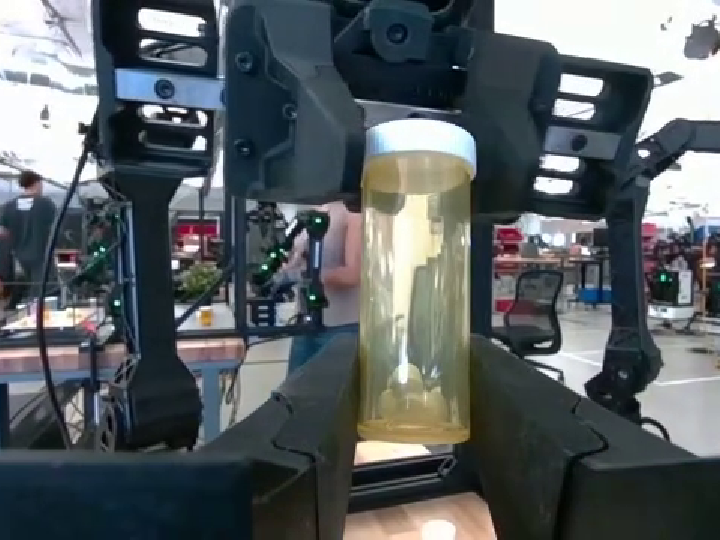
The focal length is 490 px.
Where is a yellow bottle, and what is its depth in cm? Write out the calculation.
Position in the image: (414, 285)
Opposite edges: (412, 443), (419, 120)
Size in pixels = sqrt((419 - 412)^2 + (443 - 120)^2) = 323 px
Physical size: about 6.7 cm
Distance = focal length * physical size / size in pixels = 490 * 6.7 / 323 = 10.2 cm
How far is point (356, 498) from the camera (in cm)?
52.9
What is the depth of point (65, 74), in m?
4.577
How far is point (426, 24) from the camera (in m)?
0.151
